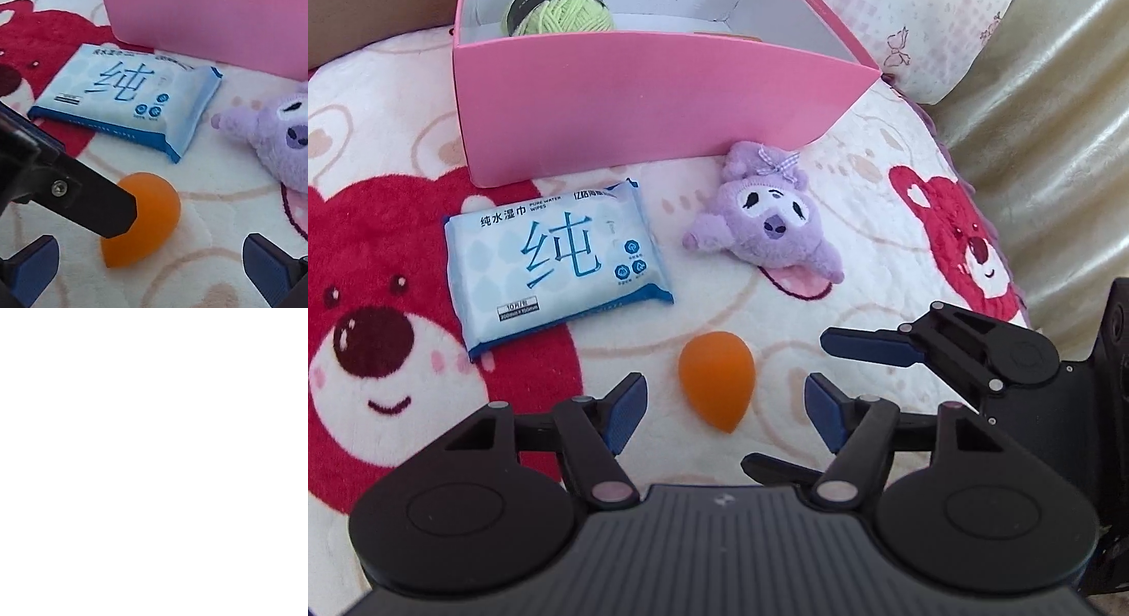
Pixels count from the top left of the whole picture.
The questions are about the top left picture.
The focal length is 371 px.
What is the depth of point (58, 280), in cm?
19.3
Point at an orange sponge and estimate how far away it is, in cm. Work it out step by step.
Location: (148, 226)
Endpoints: (128, 266), (156, 174)
Size in pixels = sqrt((156 - 128)^2 + (266 - 174)^2) = 96 px
Real size ≈ 5.1 cm
Distance from the camera = focal length * real size / size in pixels = 371 * 5.1 / 96 = 19.7 cm
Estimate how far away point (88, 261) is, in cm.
20.0
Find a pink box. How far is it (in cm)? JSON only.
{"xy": [278, 12], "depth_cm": 22.5}
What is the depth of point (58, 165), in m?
0.111
